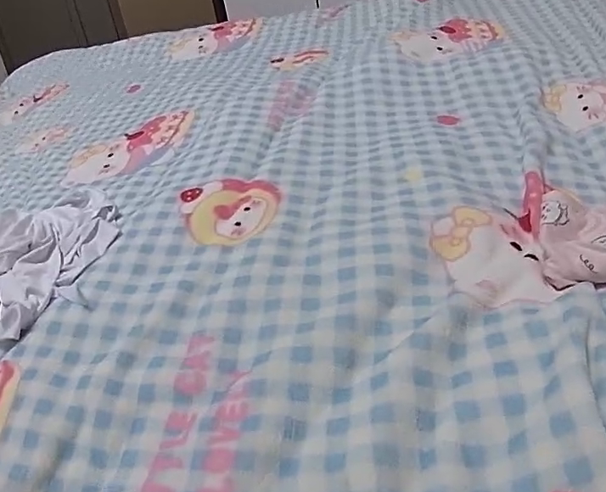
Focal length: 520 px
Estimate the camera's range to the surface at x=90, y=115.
101.6 centimetres.
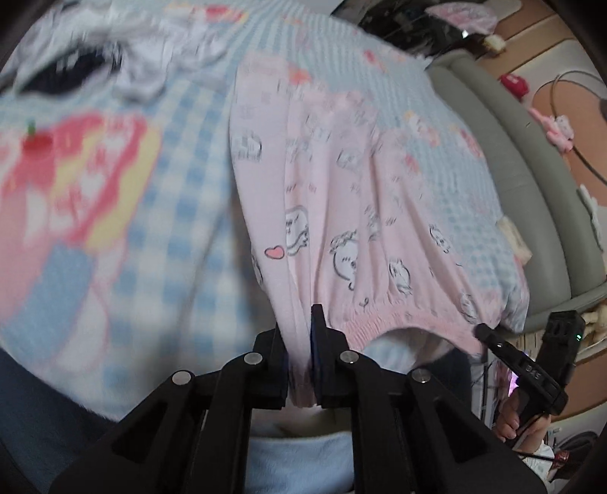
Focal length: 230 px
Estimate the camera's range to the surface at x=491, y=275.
36.2 centimetres.
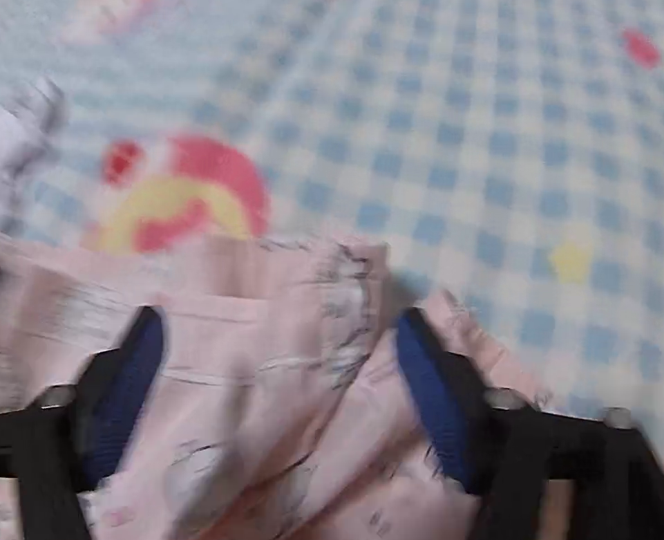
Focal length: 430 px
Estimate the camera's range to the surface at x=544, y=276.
16.3 centimetres.
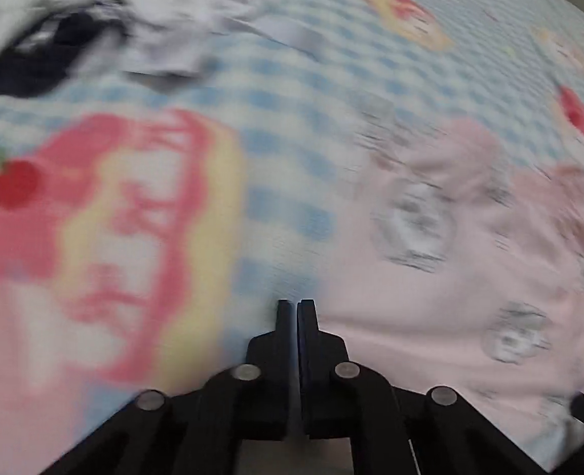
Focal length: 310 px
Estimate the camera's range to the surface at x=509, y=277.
14.2 centimetres.
